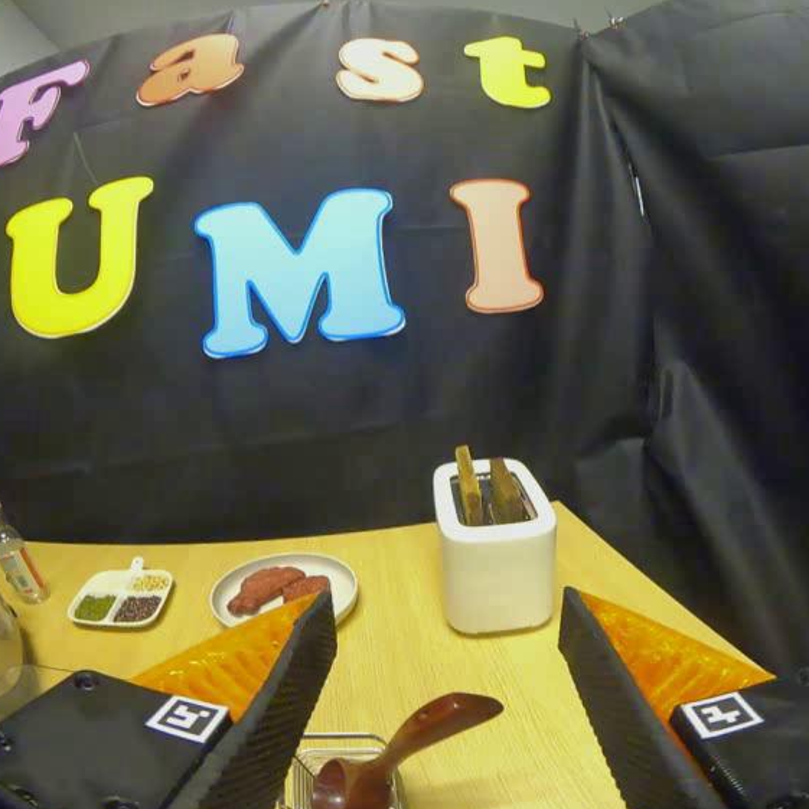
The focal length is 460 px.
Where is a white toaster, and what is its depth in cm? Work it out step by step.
Location: (496, 571)
Opposite edges: (440, 545), (555, 534)
Size in the image = sqrt((555 - 440)**2 + (545 - 534)**2) = 116 px
True size ~ 10.5 cm
Distance = focal length * true size / size in the image = 460 * 10.5 / 116 = 41.6 cm
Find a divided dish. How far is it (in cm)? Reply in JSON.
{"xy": [120, 596], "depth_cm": 47.0}
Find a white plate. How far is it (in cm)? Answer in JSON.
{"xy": [342, 586], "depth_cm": 53.8}
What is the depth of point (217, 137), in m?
0.689
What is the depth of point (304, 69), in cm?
70.9
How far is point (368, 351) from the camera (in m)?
0.853
